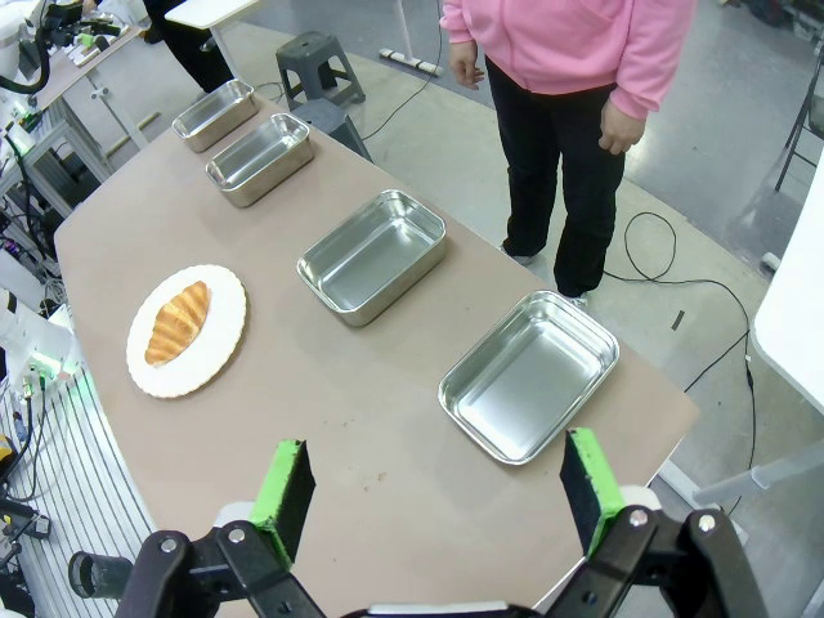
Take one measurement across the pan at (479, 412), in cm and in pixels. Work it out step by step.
Actual size ≈ 13.0 cm
Opposite edges: (487, 333), (572, 418)
Size in pixels = √((572 − 487)² + (418 − 333)²) = 120 px
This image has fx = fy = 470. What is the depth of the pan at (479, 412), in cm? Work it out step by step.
Depth = focal length × actual size ÷ size in pixels = 470 × 13.0 ÷ 120 = 50.9 cm
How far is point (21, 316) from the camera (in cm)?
65.0
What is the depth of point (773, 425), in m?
1.162
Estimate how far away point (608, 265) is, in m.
1.569
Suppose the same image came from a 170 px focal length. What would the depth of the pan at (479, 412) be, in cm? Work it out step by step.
Depth = focal length × actual size ÷ size in pixels = 170 × 13.0 ÷ 120 = 18.4 cm
